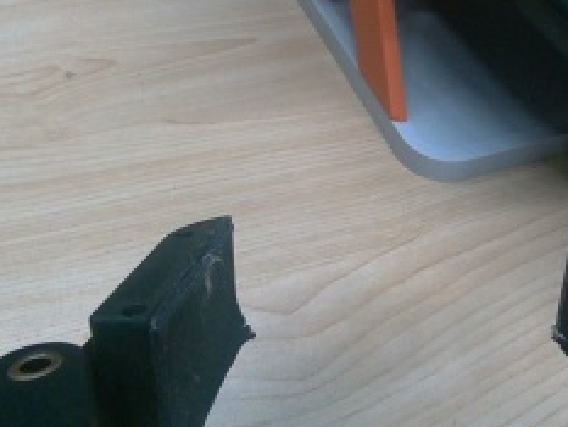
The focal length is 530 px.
Input: distance from the point at column 466, row 10 to the orange posts at pixel column 376, row 20?
Output: From the point at column 466, row 10 to the orange posts at pixel column 376, row 20 it is 3.8 inches.
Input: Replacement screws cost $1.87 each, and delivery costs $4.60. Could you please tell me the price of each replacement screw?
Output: $1.87 each
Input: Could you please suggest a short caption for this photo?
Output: Gripper above a wooden surface
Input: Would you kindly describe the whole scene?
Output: A light surface with a wood grain fills most of the view, with dark gripper parts at the lower left and right edge. At the upper right is the rounded corner of a flat grey object, with an upright orange piece and a dark area on it.
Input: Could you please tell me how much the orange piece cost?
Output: I'm afraid I can't tell its cost from the photo.
